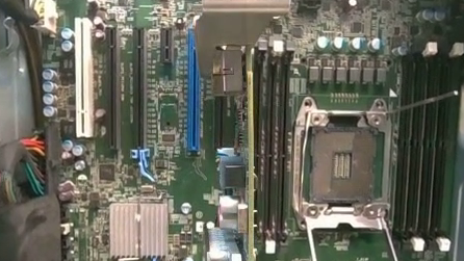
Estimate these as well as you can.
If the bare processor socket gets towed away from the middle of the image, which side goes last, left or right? left
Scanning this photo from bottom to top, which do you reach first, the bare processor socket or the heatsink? the heatsink
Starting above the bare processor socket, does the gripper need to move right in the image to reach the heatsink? no
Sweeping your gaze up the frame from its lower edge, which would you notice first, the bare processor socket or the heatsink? the heatsink
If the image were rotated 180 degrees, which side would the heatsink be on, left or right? right
